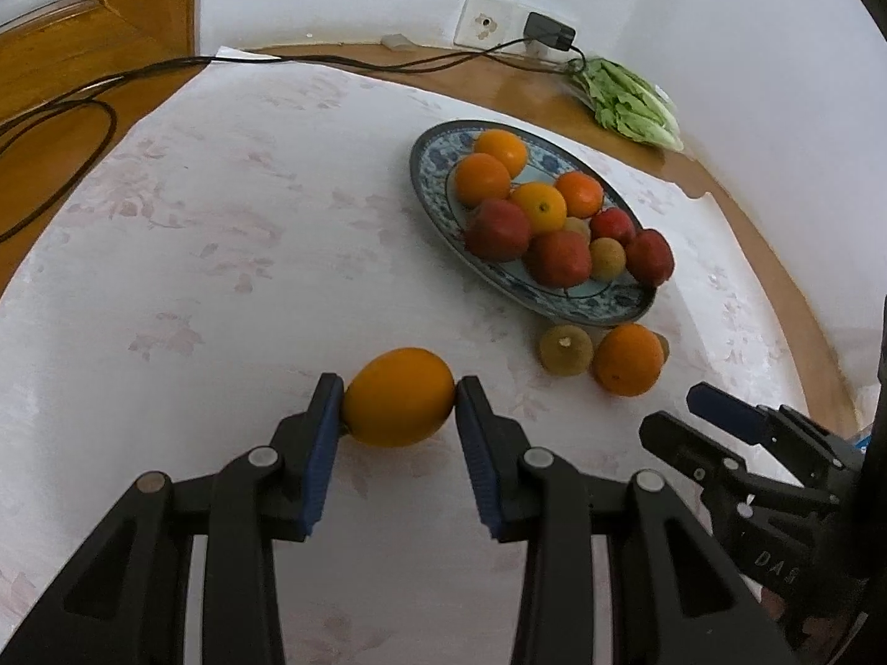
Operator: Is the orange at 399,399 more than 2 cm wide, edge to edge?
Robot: yes
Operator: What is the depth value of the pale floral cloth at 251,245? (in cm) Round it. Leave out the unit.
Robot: 17
